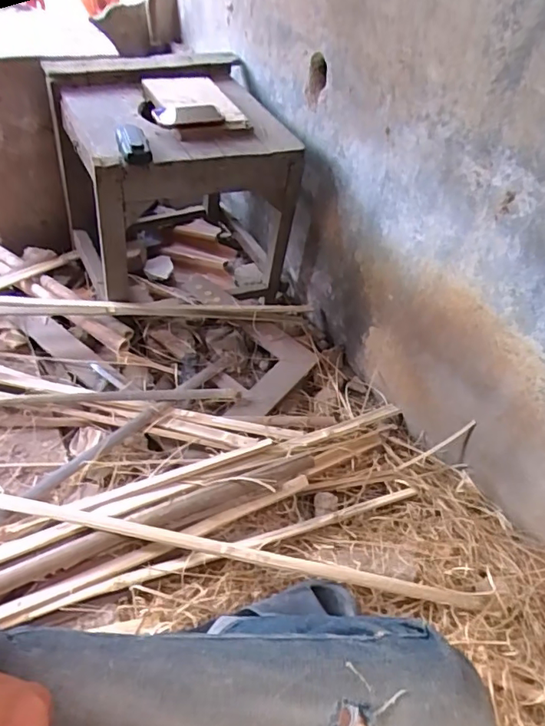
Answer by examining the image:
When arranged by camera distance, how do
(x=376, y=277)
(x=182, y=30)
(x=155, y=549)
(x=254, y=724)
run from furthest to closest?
1. (x=182, y=30)
2. (x=376, y=277)
3. (x=155, y=549)
4. (x=254, y=724)

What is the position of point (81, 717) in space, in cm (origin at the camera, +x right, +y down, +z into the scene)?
(-12.6, 23.4, 34.5)

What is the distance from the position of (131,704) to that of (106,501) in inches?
22.16

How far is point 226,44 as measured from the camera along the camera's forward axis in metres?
1.41

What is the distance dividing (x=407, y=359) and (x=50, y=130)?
99.6cm

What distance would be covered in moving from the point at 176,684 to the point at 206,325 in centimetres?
100.3

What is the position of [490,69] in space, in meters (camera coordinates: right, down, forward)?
(0.313, -0.420, 0.747)

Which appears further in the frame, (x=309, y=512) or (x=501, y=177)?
(x=309, y=512)

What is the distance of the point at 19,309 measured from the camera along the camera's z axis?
1110mm

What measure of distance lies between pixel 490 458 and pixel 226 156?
759 millimetres

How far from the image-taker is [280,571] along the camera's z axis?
85.8cm

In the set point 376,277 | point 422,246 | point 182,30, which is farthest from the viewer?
point 182,30

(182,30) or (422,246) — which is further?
(182,30)

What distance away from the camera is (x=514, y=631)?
31.00 inches

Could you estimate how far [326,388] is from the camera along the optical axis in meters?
1.17

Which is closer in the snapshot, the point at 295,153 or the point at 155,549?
the point at 155,549

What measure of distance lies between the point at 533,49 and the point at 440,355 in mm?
500

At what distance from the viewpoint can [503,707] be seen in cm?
71.9

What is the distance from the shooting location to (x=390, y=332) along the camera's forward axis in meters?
1.10

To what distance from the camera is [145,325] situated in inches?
47.80

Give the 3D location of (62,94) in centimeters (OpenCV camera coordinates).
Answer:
(-46.5, -59.6, 115.6)

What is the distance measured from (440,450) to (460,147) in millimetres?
554

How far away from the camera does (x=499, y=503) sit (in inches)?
37.81
